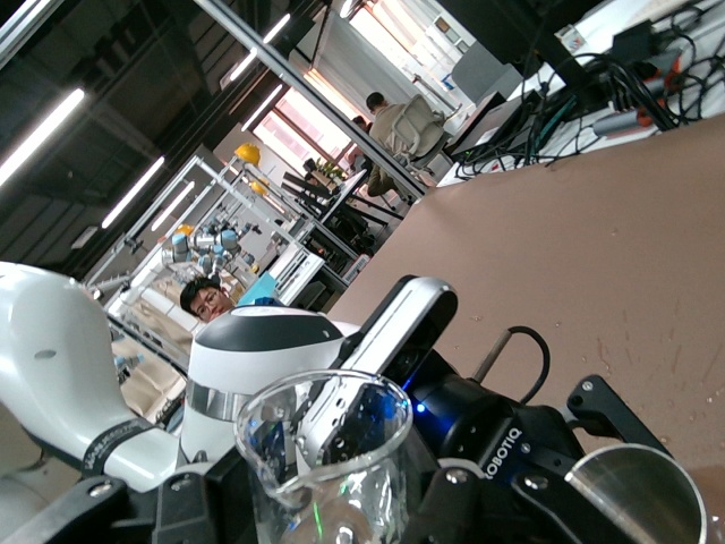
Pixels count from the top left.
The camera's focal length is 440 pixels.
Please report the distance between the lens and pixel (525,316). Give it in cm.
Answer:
Pixel (525,316) sits about 56 centimeters away.
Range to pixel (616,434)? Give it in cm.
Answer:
Close to 22 centimeters.
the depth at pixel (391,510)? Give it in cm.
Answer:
I'd estimate 13 centimeters.
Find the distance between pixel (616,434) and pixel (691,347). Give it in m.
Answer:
About 0.19 meters, straight-line.
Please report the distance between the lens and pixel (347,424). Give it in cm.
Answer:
Its depth is about 15 centimeters.
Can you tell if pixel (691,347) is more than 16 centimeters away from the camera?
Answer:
yes
